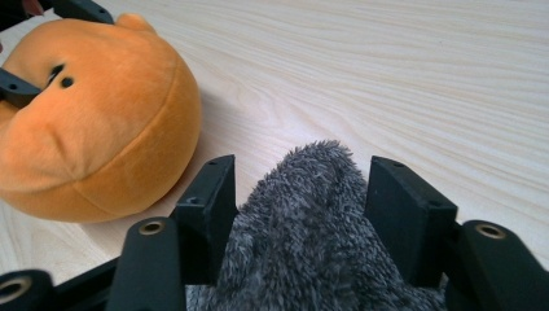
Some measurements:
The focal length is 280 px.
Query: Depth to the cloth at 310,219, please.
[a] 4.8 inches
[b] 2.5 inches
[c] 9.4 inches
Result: [a] 4.8 inches
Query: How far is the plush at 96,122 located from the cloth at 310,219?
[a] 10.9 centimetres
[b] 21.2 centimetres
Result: [a] 10.9 centimetres
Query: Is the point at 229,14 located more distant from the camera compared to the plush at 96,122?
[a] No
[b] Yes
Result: [b] Yes
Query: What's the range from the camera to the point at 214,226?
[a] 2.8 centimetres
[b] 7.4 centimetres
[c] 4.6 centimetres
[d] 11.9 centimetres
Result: [b] 7.4 centimetres
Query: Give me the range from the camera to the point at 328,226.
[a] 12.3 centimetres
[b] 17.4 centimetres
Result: [a] 12.3 centimetres
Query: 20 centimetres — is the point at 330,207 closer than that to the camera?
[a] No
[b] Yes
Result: [b] Yes
